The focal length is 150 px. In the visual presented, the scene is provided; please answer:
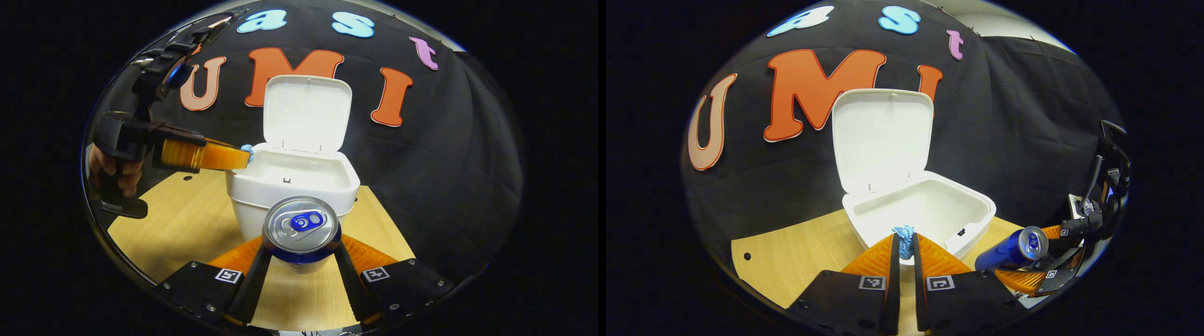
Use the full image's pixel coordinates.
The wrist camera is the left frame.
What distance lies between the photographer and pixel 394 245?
14.48 inches

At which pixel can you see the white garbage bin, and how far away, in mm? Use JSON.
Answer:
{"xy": [287, 191], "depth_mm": 183}

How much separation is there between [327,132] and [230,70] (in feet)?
1.669

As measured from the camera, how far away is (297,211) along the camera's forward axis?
0.375 feet

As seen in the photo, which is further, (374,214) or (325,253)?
(374,214)

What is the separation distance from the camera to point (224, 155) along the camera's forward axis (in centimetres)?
13.9

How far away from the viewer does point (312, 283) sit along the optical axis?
0.266 meters

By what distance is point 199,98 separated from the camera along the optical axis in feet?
1.589

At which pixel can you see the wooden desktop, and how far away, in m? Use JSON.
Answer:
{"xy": [186, 223], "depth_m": 0.367}

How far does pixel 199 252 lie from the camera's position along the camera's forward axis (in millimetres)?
283

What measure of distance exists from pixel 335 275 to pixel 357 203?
0.393m

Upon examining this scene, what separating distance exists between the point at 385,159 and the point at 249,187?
65.3 centimetres

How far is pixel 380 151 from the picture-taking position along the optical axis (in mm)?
608

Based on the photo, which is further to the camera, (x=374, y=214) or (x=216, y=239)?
(x=374, y=214)

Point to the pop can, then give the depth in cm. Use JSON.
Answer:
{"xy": [302, 228], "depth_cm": 10.3}

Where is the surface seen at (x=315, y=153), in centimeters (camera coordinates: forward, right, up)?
(35.5, 3.8, 5.3)

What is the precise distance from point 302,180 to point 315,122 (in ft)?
0.582

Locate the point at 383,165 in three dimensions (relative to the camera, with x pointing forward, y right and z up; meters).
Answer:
(0.649, 0.406, 0.042)

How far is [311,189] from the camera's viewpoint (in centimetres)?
17.6

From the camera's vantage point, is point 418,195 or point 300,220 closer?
point 300,220
